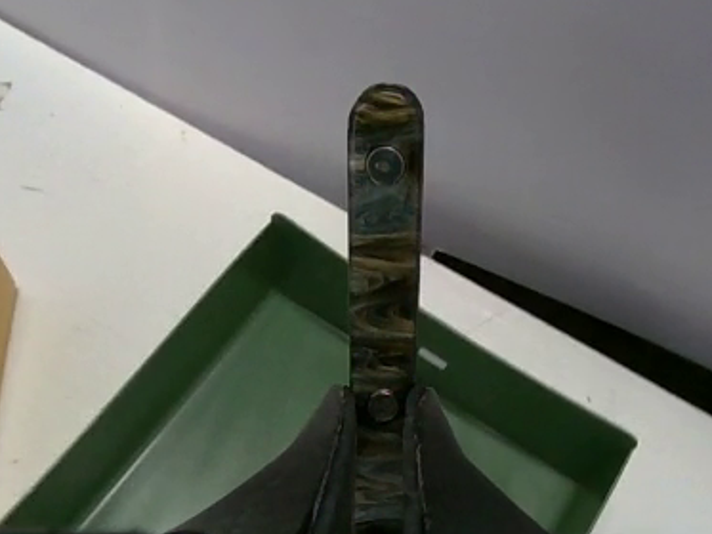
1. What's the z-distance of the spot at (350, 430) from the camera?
I'd estimate 11.6 cm.
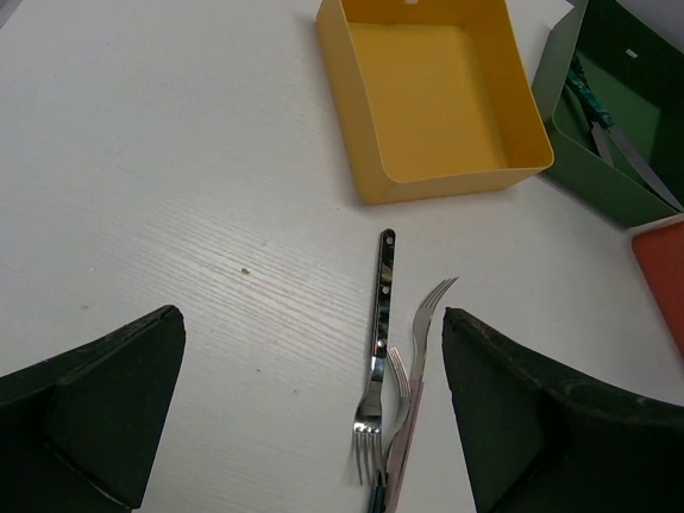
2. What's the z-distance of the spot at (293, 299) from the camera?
I'd estimate 38.5 cm.
